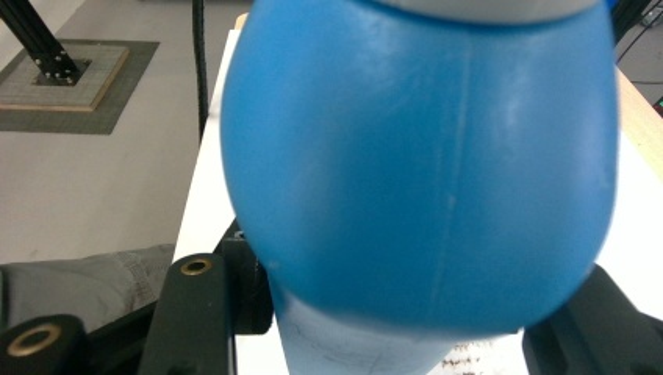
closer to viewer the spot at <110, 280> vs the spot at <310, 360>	the spot at <310, 360>
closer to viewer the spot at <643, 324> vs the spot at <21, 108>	the spot at <643, 324>
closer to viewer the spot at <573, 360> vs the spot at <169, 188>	the spot at <573, 360>
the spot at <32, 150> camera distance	123.7 centimeters
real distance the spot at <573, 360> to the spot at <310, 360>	5.8 centimeters
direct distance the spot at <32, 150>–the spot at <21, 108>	27.2 centimeters
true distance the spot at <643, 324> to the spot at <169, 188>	125.0 centimeters
